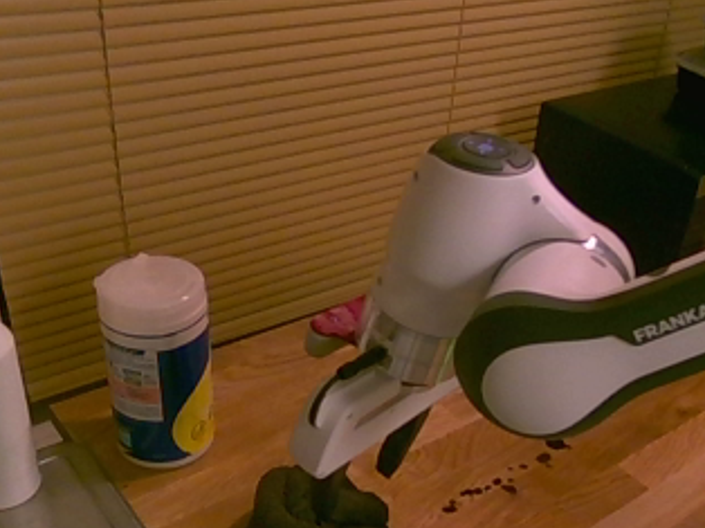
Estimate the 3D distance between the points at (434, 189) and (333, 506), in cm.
29.8
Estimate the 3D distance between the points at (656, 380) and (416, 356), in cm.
18.8
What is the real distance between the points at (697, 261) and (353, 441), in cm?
29.1
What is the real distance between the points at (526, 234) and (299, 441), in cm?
22.4
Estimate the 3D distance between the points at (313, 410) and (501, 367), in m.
0.173
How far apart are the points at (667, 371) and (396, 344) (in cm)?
20.6
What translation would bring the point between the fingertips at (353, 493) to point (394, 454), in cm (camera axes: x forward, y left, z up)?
1.1, -3.6, 3.3
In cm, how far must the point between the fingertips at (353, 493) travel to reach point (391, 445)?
5.4
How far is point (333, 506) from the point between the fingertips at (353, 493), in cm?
5.7
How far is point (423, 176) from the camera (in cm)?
59.4
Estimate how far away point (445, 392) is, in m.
0.771
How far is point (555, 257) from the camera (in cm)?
58.4
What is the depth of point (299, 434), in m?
0.661
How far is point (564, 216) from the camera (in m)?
0.598
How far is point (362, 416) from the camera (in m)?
0.665
